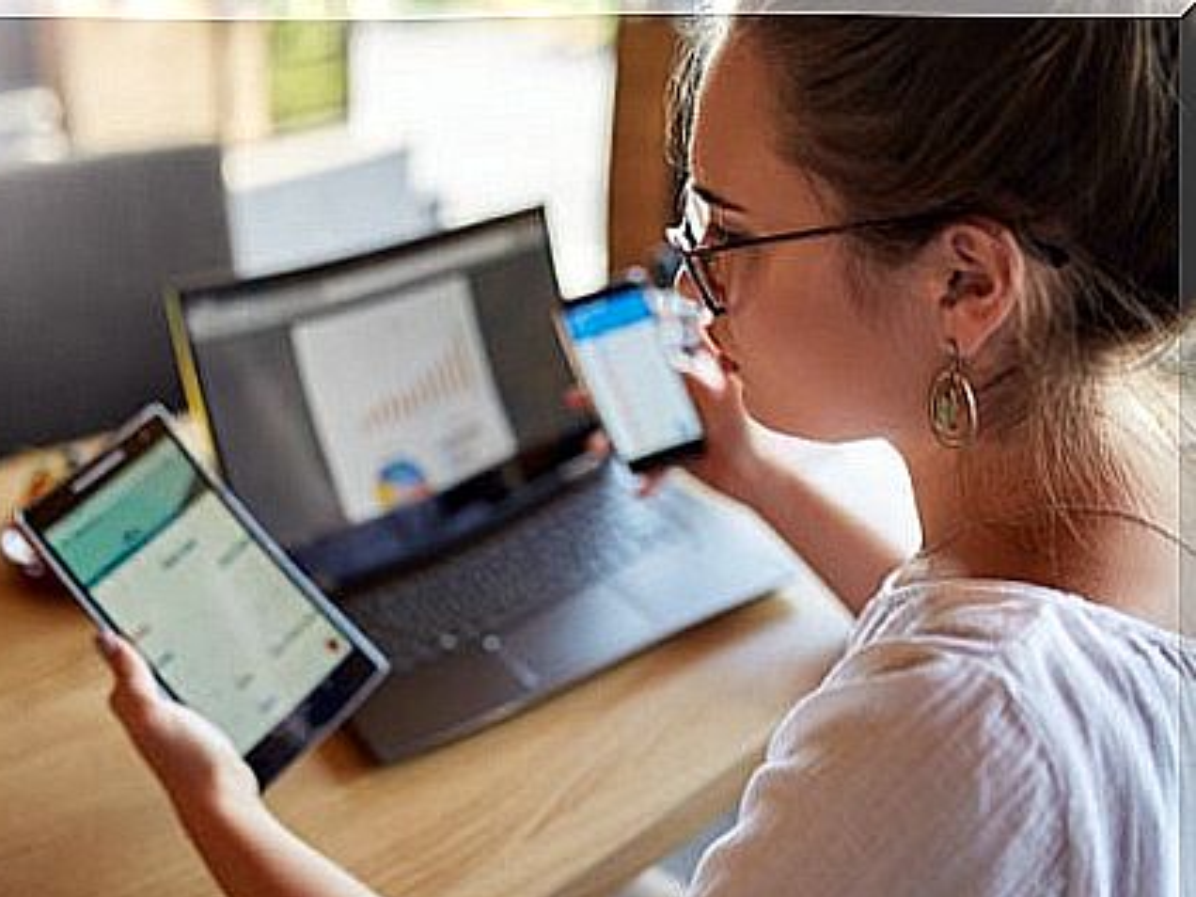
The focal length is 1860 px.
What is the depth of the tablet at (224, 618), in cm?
96.8
